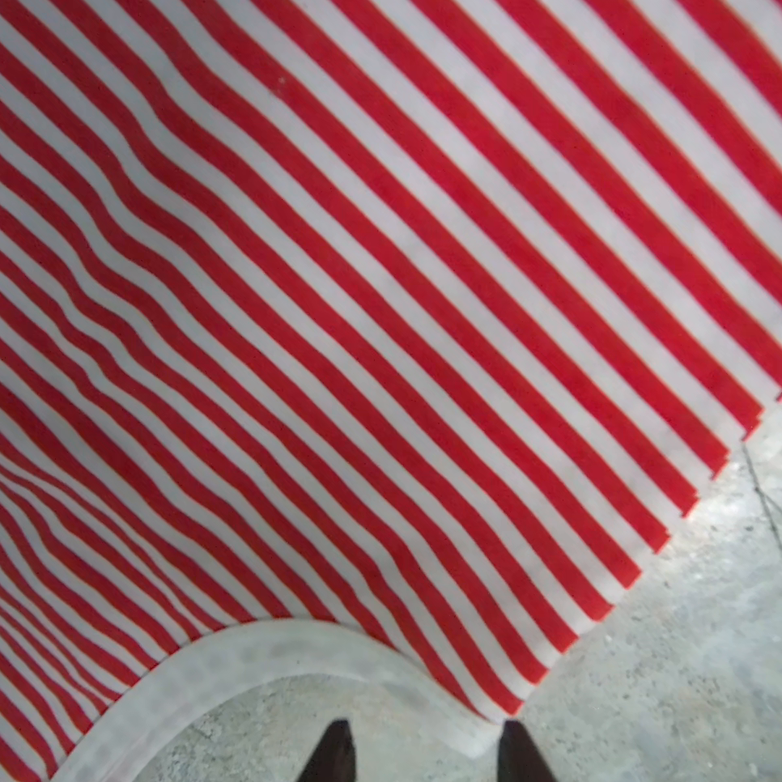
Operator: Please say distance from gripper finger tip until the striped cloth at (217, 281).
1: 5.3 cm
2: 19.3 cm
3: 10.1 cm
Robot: 3: 10.1 cm
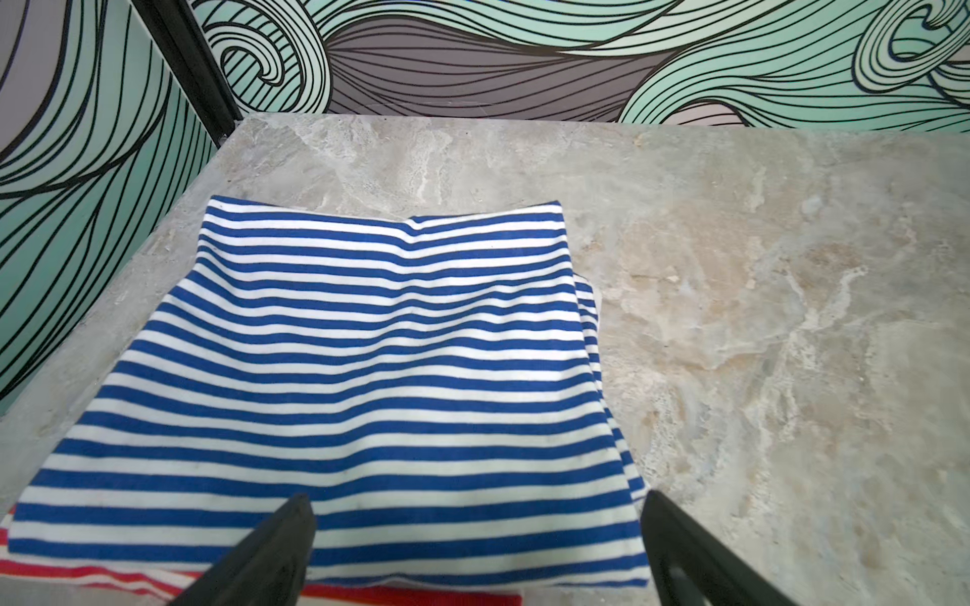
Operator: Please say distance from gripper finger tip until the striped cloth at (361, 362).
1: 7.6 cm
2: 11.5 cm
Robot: 2: 11.5 cm
